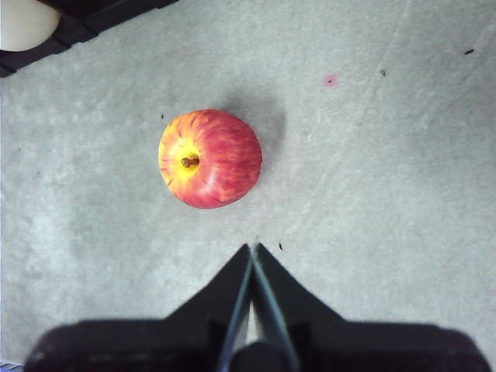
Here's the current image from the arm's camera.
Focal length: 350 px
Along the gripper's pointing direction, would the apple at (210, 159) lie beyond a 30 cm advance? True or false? False.
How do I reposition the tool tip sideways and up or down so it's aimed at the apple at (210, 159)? 2.9 cm to the left, 0.4 cm up.
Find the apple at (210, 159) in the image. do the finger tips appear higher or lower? Lower.
